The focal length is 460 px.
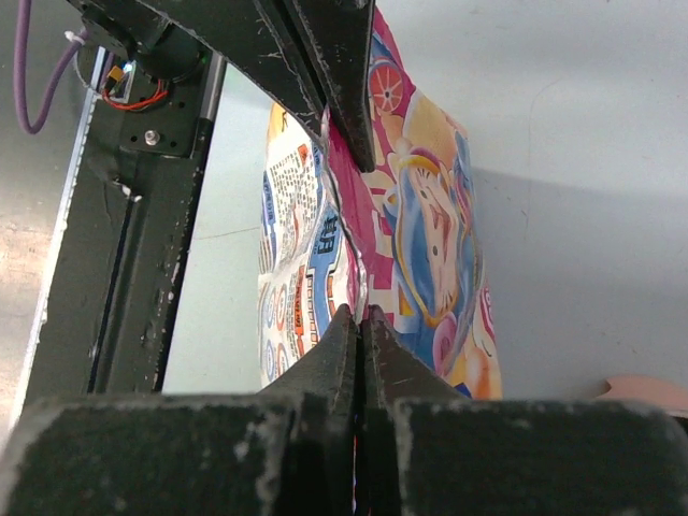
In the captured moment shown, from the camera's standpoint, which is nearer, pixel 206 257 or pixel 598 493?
pixel 598 493

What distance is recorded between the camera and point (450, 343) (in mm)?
241

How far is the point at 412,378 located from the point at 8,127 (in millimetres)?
544

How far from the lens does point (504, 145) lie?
431mm

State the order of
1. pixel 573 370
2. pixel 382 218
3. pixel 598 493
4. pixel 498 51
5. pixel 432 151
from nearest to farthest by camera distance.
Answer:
pixel 598 493, pixel 382 218, pixel 432 151, pixel 573 370, pixel 498 51

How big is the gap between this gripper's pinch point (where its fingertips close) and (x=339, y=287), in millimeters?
20

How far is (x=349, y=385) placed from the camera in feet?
0.280

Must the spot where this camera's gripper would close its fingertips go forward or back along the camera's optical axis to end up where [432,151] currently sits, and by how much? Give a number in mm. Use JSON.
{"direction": "forward", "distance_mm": 74}

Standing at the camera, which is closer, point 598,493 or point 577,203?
point 598,493

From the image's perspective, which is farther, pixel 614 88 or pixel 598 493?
pixel 614 88

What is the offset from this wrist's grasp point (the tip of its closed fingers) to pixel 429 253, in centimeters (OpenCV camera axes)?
(3.2, -2.0, 5.2)

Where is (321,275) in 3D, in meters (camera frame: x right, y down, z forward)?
(-0.008, 0.007, 0.183)

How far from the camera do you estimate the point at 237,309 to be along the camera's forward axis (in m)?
0.435

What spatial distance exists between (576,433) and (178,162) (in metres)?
0.470

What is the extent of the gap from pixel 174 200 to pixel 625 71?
1.477ft

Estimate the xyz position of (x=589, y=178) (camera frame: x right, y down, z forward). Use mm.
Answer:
(229, -74, 421)

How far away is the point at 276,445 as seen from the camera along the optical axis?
0.114 ft

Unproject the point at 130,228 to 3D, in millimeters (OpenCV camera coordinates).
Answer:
(-204, -28, 450)

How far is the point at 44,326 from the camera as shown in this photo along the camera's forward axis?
444 mm

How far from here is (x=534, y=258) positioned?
417 mm

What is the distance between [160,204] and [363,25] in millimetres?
391

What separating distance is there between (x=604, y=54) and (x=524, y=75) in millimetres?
81

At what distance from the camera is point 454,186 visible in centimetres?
23.9

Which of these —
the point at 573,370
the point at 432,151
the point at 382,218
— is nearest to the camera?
the point at 382,218

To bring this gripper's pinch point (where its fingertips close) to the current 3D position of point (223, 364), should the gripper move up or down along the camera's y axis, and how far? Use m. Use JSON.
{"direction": "down", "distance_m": 0.080}

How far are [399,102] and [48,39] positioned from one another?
456mm

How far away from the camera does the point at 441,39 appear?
0.450m
